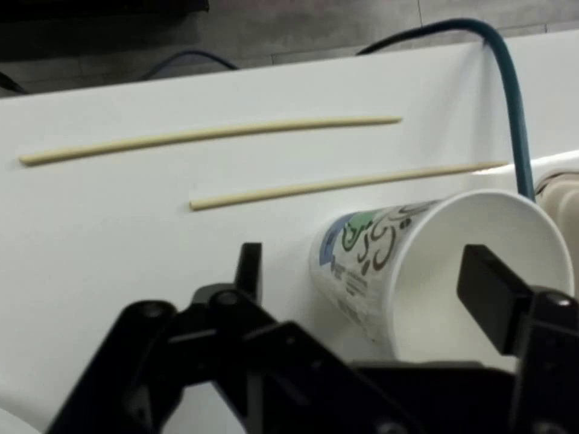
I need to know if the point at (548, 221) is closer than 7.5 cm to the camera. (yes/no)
no

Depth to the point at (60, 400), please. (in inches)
9.1 in

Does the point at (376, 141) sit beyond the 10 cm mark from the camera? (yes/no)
yes

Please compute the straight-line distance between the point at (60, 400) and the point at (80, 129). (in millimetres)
143 mm

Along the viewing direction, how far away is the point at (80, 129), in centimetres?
22.7 cm

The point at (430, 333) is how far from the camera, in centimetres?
24.0 cm

